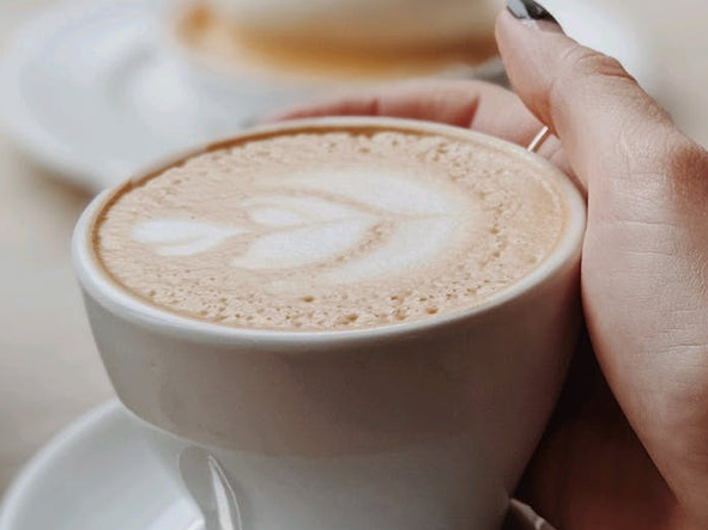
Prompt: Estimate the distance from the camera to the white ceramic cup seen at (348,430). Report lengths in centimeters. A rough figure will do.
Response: Looks like 41 cm.

